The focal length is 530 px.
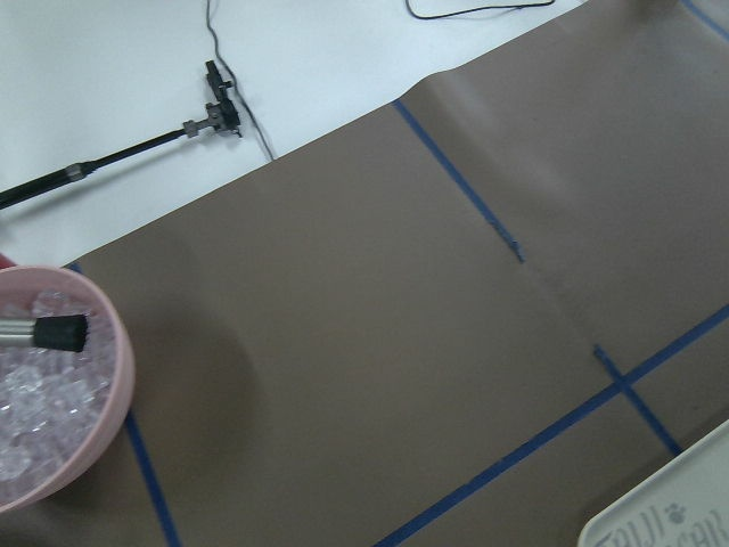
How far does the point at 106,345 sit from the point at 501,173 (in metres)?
0.436

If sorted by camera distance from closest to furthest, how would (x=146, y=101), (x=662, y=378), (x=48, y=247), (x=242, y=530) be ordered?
(x=242, y=530) → (x=662, y=378) → (x=48, y=247) → (x=146, y=101)

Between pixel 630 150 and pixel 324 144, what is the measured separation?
1.134 feet

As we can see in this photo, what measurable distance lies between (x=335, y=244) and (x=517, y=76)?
1.026 feet

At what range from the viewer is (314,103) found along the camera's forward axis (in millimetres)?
642

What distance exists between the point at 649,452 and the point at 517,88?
1.389 feet

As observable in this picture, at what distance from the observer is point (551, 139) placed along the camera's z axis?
60.3cm

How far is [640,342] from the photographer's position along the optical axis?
500 mm

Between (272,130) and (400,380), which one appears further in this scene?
(272,130)

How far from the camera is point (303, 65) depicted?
669 millimetres

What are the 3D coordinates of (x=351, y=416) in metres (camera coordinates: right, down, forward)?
(-0.012, 0.128, 0.481)

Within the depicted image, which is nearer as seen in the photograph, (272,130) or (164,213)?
(164,213)

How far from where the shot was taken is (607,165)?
0.585 m

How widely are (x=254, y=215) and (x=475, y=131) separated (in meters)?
0.270

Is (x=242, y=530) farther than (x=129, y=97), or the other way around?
(x=129, y=97)

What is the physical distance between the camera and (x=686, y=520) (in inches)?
17.06

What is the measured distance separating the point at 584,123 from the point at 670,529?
42.3 cm

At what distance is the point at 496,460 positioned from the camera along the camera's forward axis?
1.511 ft

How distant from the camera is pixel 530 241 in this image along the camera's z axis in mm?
550

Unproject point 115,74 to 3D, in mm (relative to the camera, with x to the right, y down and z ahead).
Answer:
(-319, -258, 677)

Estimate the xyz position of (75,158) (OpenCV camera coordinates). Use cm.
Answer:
(-34.1, -13.8, 62.3)

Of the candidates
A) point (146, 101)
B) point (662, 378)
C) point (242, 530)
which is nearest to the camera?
point (242, 530)

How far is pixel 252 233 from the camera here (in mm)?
567
